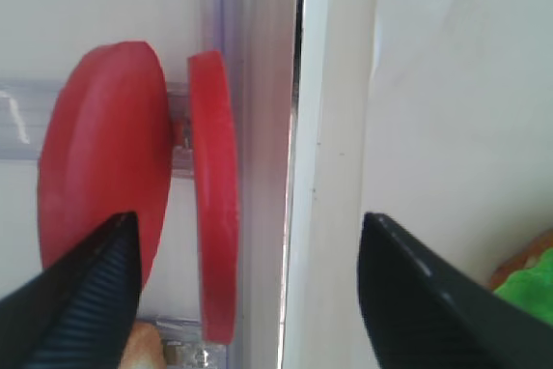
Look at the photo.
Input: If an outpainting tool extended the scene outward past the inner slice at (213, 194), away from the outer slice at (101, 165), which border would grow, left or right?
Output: Right.
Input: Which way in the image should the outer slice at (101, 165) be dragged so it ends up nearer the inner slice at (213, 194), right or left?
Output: Right.
